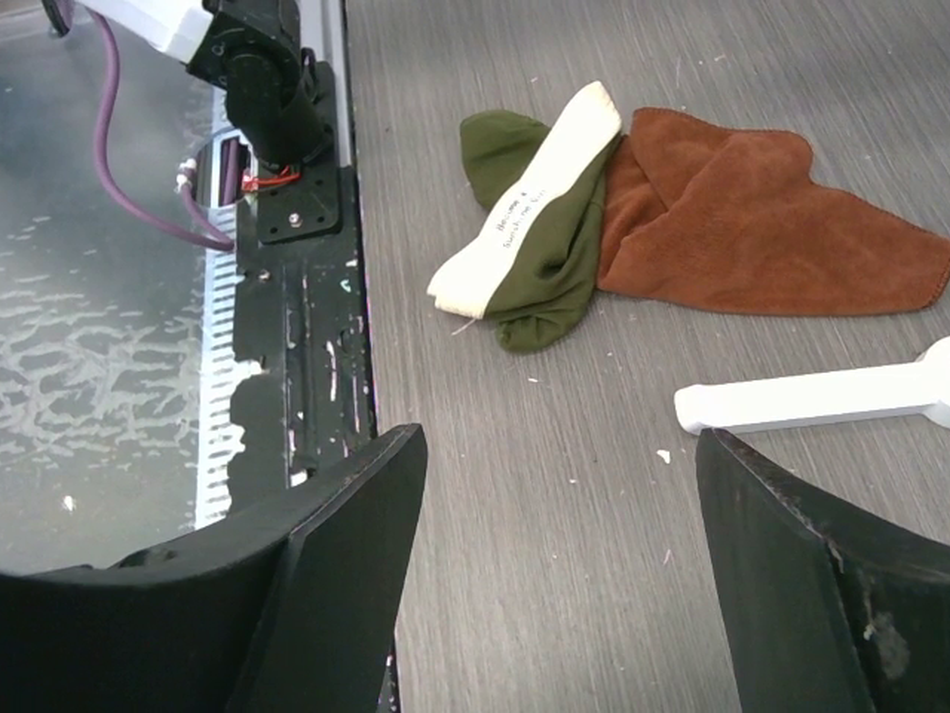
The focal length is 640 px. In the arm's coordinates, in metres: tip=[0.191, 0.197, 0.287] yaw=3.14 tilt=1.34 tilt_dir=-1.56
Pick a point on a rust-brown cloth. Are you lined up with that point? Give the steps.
Rust-brown cloth: at (736, 238)
Going straight down, the gripper lands at: (592, 592)
Error right in the picture ≈ 0.106 m
Error up in the picture ≈ 0.223 m
Picture right, in the arm's axes = (cos(yaw), sin(yaw)) = (cos(3.14), sin(3.14)) = (-1.000, 0.002)
Picture up, in the arm's axes = (-sin(yaw), cos(yaw)) = (-0.002, -1.000)
Move = error right × picture right + error up × picture up = 0.106 × (-1.000, 0.002) + 0.223 × (-0.002, -1.000) = (-0.106, -0.223) m
Goal = tip + move = (0.191, 0.197) + (-0.106, -0.223) = (0.085, -0.026) m
Length of the move = √((-0.106)² + (-0.223)²) = 0.247 m
Lined up (within 0.02 m)? 0.247 ≥ 0.02, so no
